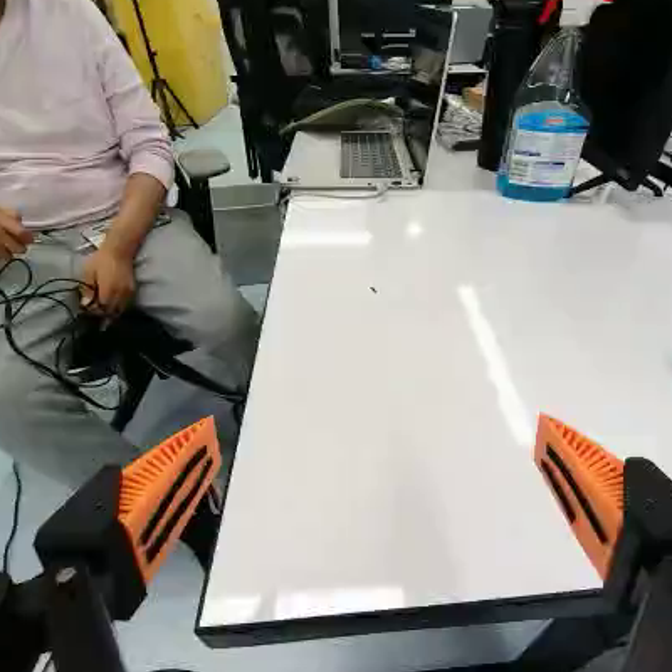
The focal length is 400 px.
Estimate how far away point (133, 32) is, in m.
3.009
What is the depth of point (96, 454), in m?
0.706
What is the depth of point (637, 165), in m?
0.525
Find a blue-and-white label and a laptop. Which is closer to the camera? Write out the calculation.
Blue-and-white label: at (550, 138), depth ≈ 54.8 cm
Laptop: at (385, 155), depth ≈ 71.0 cm
Comparison: 54.8 < 71.0
Closer to the camera: blue-and-white label
